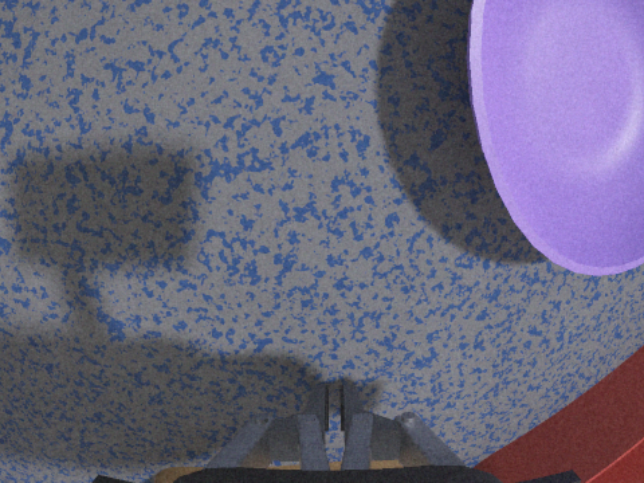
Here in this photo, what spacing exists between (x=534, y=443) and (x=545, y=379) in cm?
4.3

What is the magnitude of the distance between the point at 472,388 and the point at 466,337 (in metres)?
0.032

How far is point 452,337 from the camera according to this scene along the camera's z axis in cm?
15.2

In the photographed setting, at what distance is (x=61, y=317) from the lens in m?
0.127

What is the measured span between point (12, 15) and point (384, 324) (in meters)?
0.172

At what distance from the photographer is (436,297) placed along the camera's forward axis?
143 mm

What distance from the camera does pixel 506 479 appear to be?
0.565 ft

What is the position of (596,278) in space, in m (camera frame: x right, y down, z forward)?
(0.127, 0.017, 0.153)

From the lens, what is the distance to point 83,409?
14.4cm

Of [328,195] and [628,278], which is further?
[628,278]

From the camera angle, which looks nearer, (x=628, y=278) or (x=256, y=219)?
(x=256, y=219)

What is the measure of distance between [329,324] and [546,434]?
150 millimetres

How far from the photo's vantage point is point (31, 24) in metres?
0.090

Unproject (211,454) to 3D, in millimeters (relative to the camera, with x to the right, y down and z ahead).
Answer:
(-52, 98, 161)

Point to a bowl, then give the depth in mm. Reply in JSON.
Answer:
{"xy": [599, 120], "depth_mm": 121}

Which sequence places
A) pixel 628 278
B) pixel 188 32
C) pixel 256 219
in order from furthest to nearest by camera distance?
pixel 628 278 → pixel 256 219 → pixel 188 32

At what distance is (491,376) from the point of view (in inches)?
6.48

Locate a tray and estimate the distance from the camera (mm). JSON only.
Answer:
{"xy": [637, 411], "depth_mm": 153}

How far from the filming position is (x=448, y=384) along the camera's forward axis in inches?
6.37
